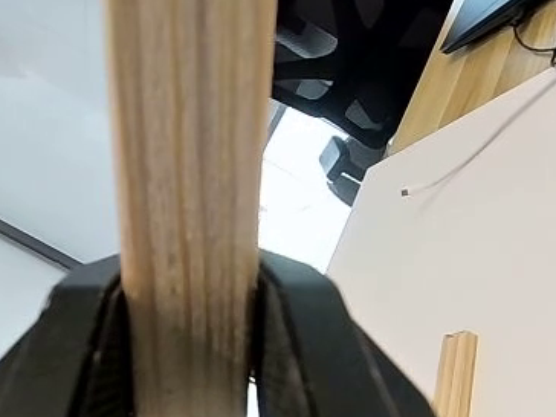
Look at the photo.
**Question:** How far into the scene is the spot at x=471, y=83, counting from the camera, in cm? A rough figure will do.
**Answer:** I'd say 63 centimetres.

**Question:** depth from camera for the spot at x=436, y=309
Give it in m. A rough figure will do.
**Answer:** Roughly 0.43 metres.

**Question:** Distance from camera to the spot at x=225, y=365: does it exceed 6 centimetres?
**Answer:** Yep.

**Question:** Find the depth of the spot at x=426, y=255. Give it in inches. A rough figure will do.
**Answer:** Its depth is about 19 inches.

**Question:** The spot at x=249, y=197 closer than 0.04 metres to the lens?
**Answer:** Nope.

